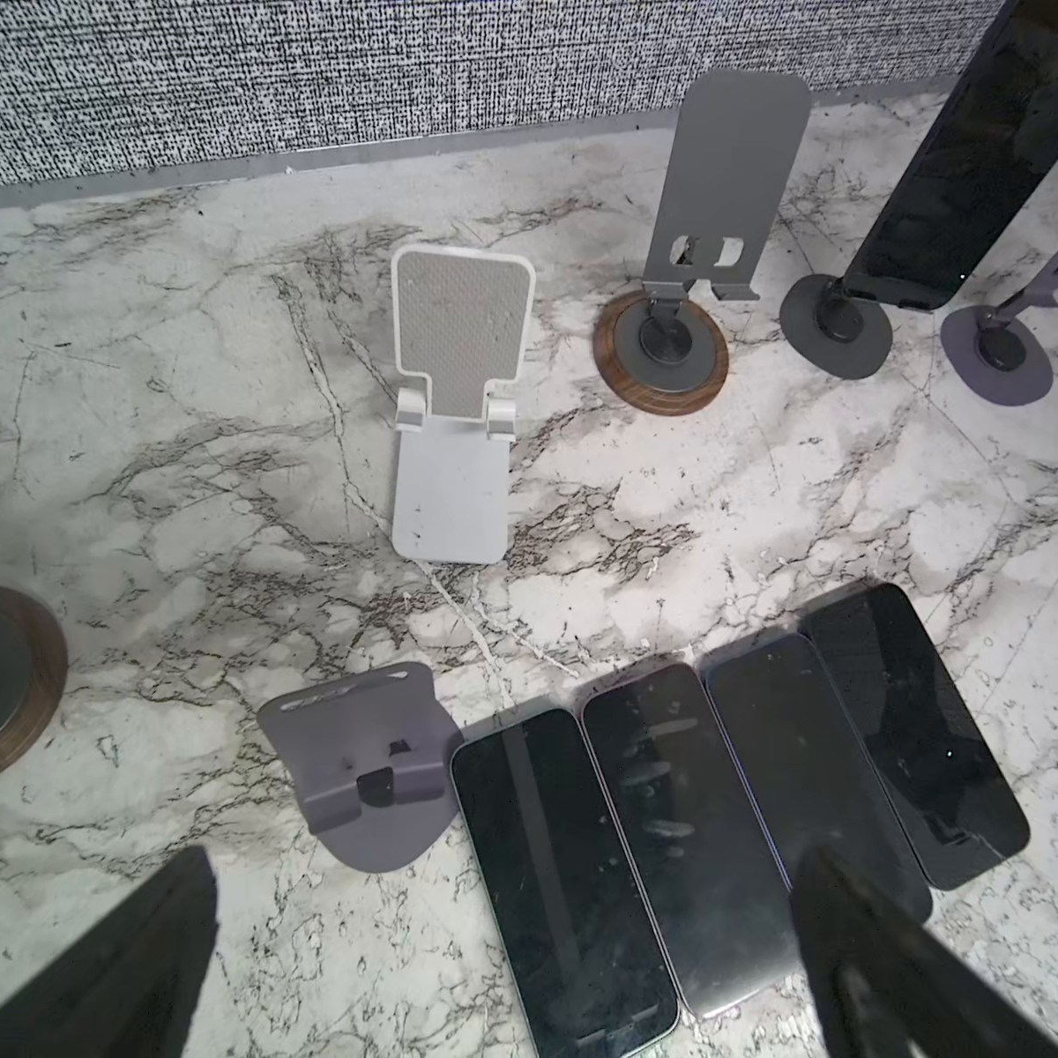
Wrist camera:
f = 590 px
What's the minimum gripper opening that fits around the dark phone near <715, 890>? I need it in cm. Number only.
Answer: 6.9
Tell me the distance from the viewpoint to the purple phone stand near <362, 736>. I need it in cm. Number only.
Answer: 23.0
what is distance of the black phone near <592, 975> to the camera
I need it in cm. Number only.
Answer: 27.7
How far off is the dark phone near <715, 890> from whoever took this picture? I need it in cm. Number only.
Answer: 29.5
